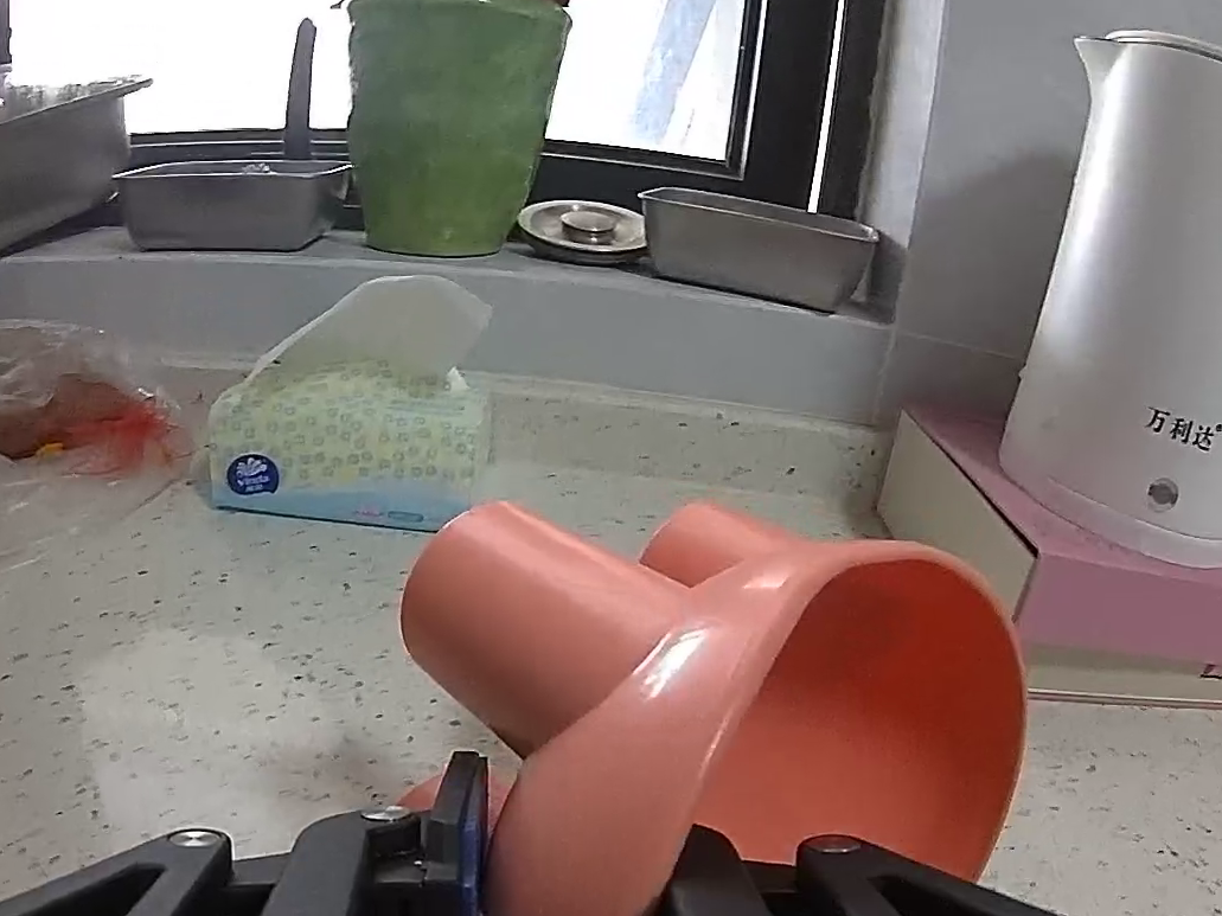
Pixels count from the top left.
Question: Not the pixel distance, the real one: how far is the pink box at pixel (x=1106, y=585) from the tissue box at pixel (x=356, y=424)?
Answer: Roughly 13.4 inches

Question: Tell me if the tissue box at pixel (x=356, y=424) is wider than 2.8 inches.
Answer: Yes

